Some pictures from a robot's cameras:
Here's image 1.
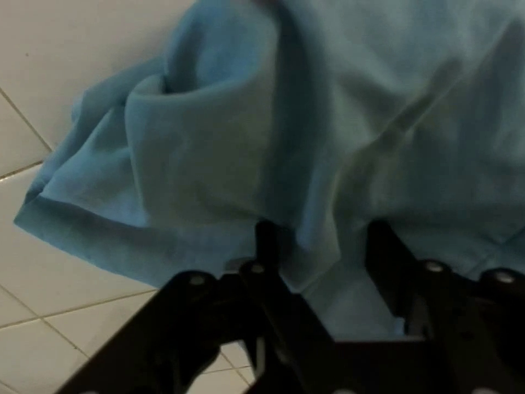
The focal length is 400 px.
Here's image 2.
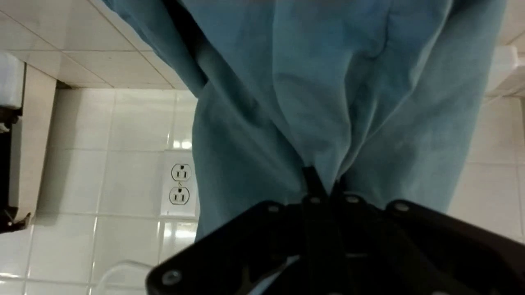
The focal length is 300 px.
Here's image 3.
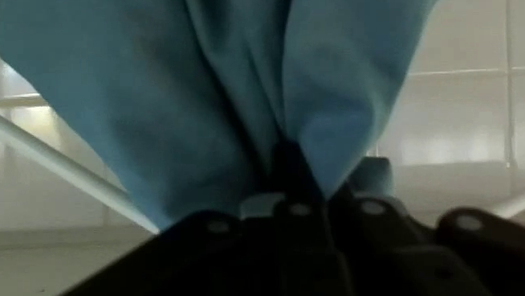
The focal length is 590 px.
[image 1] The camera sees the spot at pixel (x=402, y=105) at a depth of 13 centimeters.
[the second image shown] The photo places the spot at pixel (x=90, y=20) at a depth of 34 centimeters.
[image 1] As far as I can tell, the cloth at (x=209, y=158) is 14 centimeters from the camera.
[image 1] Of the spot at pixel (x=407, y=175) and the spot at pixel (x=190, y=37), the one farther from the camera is the spot at pixel (x=407, y=175).
